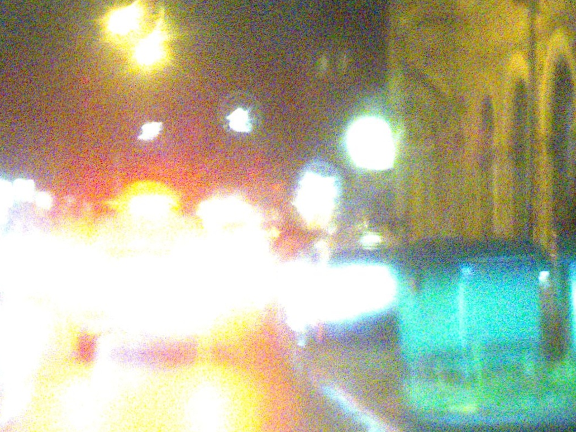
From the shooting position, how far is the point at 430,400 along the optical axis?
16539mm

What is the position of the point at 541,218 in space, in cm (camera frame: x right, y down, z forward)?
(419, 4, 3196)

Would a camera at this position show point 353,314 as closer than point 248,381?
No

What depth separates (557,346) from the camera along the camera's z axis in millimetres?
18460

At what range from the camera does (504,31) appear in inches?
1326

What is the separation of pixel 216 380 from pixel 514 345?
6130 millimetres

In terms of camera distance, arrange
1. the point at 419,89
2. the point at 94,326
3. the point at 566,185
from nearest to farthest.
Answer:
1. the point at 94,326
2. the point at 566,185
3. the point at 419,89

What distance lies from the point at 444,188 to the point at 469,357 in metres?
24.2

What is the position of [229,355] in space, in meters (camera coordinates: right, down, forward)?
(-0.71, 1.69, 23.37)

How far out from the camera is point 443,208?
42227 millimetres

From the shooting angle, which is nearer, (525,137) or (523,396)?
(523,396)

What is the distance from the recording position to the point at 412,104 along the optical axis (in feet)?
157

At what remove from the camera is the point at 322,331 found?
26777 millimetres

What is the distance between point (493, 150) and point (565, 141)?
21.6 ft

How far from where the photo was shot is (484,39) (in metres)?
36.1

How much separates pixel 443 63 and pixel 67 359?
1480 cm

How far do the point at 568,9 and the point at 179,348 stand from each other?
8.65 metres

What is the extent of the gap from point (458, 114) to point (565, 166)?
10.2 m

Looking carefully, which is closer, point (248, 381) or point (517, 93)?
point (248, 381)

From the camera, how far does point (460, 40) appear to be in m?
36.2

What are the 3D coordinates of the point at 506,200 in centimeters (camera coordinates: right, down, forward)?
(399, -29, 3527)

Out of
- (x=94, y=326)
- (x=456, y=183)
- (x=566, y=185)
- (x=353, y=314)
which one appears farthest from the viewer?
(x=456, y=183)

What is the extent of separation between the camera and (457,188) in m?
41.9
